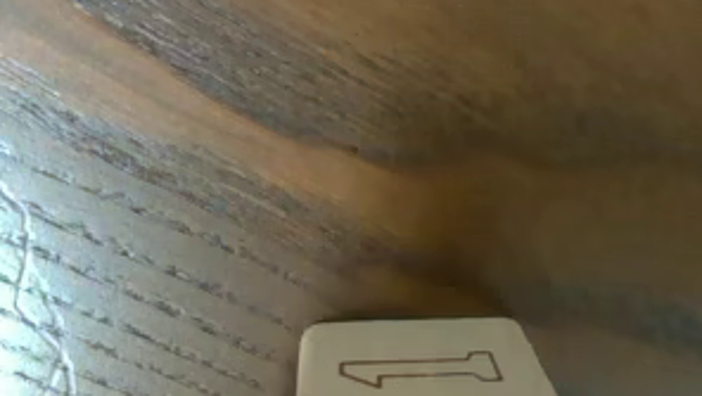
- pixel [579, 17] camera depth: 9.3 centimeters.
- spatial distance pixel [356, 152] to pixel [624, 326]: 4.5 centimeters.
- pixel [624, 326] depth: 10.4 centimeters.
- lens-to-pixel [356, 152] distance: 9.7 centimeters.
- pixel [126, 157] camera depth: 9.6 centimeters.
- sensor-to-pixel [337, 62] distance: 9.4 centimeters.
